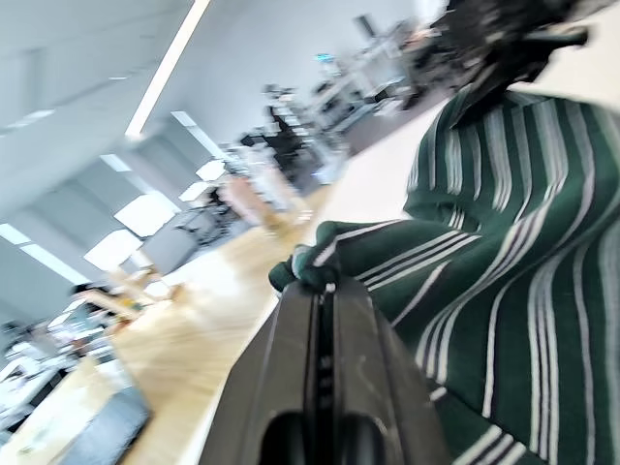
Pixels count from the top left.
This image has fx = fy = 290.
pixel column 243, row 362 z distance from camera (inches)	2.4
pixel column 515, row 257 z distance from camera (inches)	6.8
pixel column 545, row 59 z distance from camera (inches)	8.8
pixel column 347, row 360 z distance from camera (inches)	2.4
